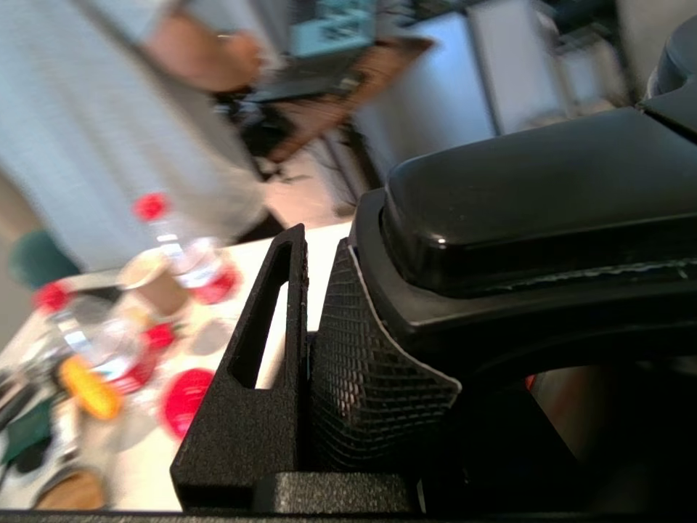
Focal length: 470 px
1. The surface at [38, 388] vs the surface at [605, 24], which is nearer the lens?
The surface at [38, 388]
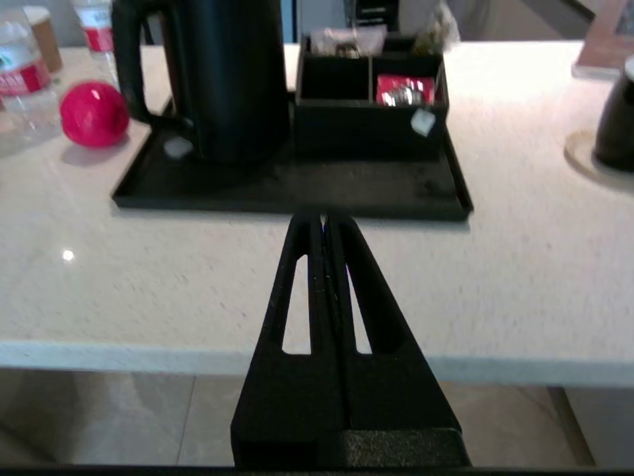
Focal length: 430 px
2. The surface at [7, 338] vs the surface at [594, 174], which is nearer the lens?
The surface at [7, 338]
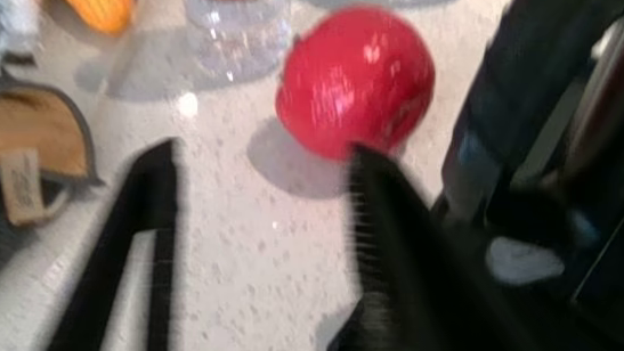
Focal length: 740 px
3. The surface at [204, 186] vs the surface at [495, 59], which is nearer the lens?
The surface at [495, 59]
